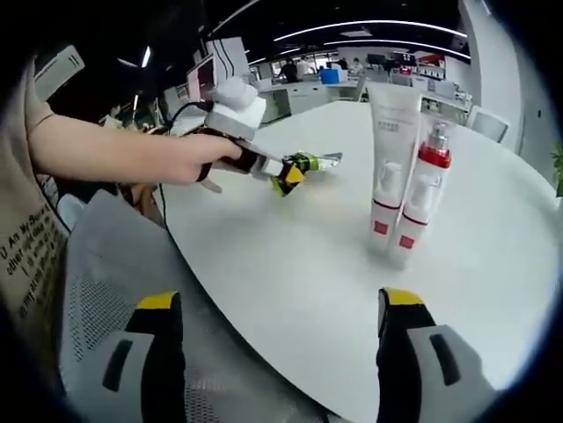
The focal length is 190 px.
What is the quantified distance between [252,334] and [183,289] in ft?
0.404

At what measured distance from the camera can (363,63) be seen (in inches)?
130.96

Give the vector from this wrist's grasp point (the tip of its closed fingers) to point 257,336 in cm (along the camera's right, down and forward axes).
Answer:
(-3.5, 7.7, 3.6)

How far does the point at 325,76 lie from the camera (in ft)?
7.300

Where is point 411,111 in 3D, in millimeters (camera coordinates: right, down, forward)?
(132, -100, 130)

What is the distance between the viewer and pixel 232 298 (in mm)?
205

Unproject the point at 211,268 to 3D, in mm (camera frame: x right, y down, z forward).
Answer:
(-98, 82, 246)

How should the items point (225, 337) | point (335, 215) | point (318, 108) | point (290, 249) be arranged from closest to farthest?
1. point (225, 337)
2. point (290, 249)
3. point (335, 215)
4. point (318, 108)

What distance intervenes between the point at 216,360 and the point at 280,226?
0.209 metres

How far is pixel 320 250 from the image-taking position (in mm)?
234

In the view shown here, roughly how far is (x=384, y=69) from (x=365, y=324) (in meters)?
5.079

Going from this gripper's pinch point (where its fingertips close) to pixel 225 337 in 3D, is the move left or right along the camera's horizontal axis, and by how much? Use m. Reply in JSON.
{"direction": "left", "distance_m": 0.073}

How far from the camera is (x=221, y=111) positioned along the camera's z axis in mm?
190

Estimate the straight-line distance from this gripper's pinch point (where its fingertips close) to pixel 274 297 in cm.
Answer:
8.4

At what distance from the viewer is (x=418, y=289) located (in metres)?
0.155

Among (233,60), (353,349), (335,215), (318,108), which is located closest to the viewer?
(353,349)

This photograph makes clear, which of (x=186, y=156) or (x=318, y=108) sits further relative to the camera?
(x=318, y=108)

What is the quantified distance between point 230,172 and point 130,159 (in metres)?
0.316

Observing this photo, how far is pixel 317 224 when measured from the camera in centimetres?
27.1

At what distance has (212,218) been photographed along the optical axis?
336 millimetres

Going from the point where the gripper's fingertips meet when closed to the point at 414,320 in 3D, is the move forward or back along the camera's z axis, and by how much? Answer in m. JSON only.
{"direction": "back", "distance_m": 0.070}

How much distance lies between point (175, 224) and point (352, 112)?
33.50 inches

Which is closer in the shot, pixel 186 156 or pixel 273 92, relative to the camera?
pixel 186 156

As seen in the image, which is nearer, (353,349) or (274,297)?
(353,349)

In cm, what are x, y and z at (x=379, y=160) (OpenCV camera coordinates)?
(11.7, -5.9, 18.8)

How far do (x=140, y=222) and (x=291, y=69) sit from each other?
14.927ft

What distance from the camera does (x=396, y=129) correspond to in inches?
5.97
